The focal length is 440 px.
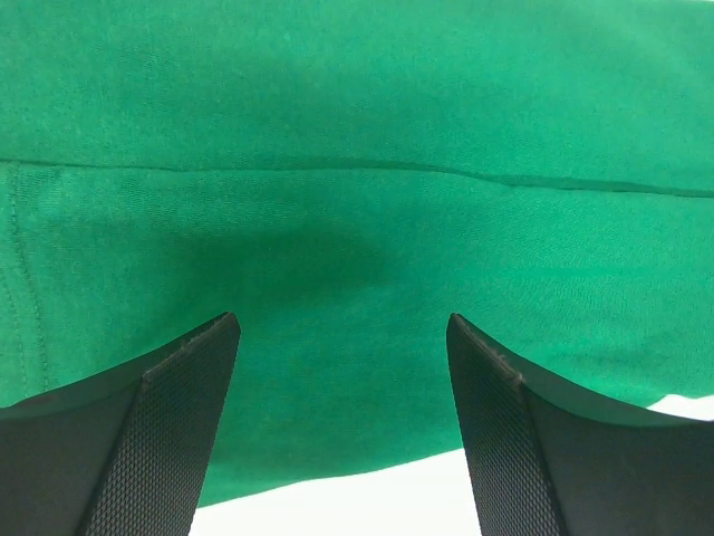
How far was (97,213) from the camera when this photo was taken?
13.8 centimetres

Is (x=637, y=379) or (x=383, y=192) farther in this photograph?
(x=637, y=379)

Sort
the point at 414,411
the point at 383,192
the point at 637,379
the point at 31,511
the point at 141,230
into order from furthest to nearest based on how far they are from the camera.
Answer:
the point at 637,379 → the point at 414,411 → the point at 383,192 → the point at 141,230 → the point at 31,511

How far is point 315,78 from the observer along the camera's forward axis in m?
0.152

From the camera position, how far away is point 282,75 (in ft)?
0.488

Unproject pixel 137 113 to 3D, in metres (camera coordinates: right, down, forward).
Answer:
(-0.070, -0.050, 0.138)

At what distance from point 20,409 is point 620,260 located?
22.6 cm

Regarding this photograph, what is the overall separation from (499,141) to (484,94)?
0.75 inches

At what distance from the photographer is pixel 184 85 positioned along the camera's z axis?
14.1 centimetres

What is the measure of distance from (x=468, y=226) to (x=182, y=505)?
0.448ft

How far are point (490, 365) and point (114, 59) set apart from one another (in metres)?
0.141

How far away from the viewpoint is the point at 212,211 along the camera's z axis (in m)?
0.149

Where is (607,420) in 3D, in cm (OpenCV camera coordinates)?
(3.6, 2.1, 6.3)

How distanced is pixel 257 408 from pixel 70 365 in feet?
0.214

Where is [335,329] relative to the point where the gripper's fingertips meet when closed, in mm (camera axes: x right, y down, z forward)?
(-2, 6, 22)

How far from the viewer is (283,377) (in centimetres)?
16.9

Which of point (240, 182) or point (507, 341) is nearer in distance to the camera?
point (240, 182)

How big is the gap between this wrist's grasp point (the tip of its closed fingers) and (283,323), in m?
0.026

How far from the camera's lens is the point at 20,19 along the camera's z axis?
12.5 centimetres

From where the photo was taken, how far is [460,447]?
7.86 inches

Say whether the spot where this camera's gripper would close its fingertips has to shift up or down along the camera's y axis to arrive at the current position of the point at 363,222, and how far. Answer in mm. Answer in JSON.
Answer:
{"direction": "up", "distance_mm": 35}

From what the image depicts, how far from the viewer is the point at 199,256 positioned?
5.93 inches

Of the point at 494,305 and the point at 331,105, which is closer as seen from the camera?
the point at 331,105

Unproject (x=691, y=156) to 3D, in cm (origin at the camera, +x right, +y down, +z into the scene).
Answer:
(16.0, -5.5, 20.7)

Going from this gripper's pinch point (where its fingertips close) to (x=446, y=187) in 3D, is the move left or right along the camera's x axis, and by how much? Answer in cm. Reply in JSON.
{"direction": "right", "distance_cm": 4.1}

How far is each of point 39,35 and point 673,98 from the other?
24.9cm

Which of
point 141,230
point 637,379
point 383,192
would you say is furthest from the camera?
point 637,379
